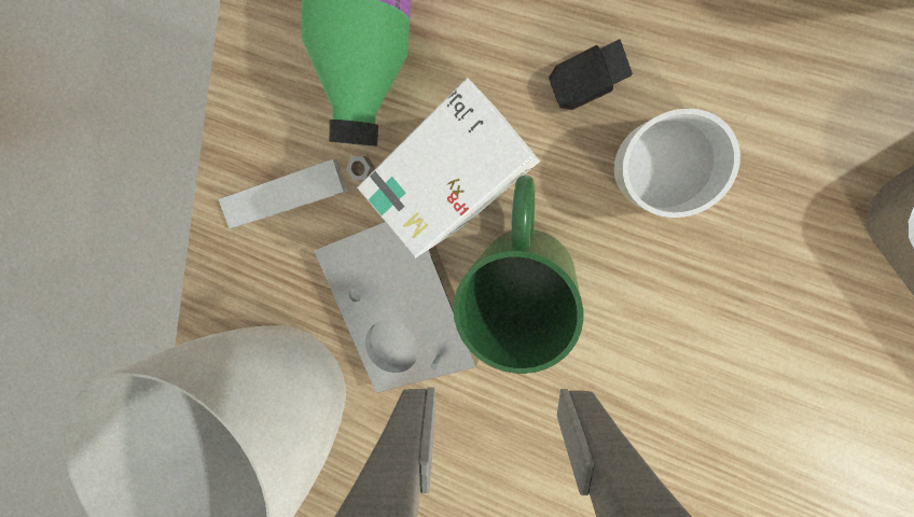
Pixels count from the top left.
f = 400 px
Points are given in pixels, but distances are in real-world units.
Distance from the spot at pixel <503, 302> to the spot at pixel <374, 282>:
9.4cm
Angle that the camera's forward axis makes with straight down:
18°
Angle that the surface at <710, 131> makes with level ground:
89°
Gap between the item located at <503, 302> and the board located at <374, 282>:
2.0cm
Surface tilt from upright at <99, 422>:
2°
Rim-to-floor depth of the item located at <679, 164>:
2.7cm
